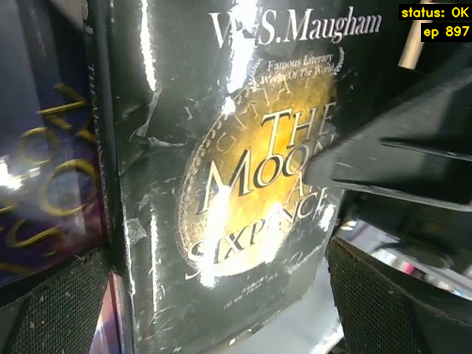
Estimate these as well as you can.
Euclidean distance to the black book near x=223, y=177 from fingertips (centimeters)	2.6
